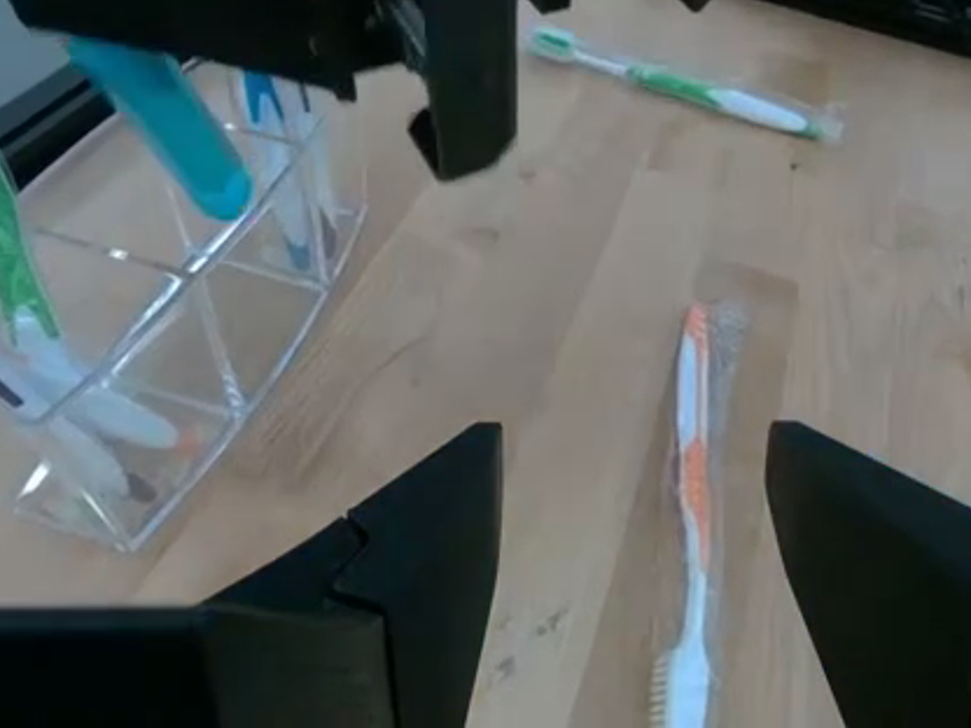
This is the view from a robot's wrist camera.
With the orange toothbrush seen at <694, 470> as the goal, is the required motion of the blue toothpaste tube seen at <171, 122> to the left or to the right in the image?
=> right
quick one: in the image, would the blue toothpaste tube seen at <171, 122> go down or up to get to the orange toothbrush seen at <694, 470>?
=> down
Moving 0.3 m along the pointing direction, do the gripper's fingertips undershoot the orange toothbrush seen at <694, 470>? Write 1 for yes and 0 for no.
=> 0
